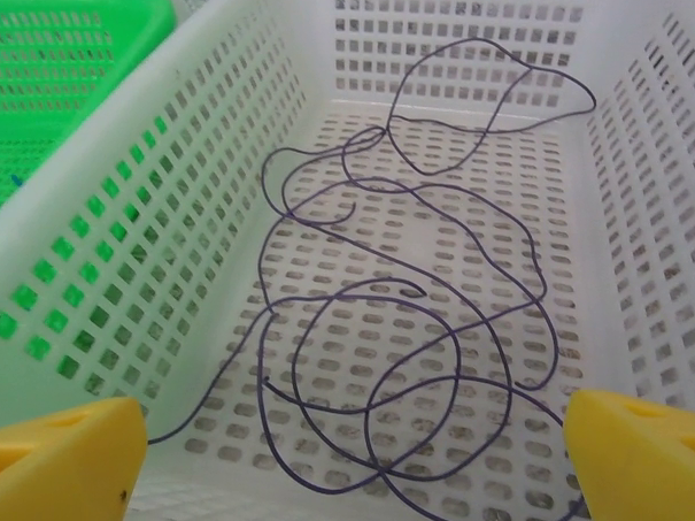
Aligning the TCP with the white basket at <153, 199> requires a shift to the left.
The horizontal offset in the image from the tool tip to the green basket at <61, 38> is 20 centimetres left.
The fingertips would draw even with the white basket at <153, 199> after a forward move of 12 centimetres.
Depth-wise, along the approach, the green basket at <61, 38> lies in front of the fingers by 28 centimetres.
In the gripper's camera frame, the direction toward the green basket at <61, 38> is up.
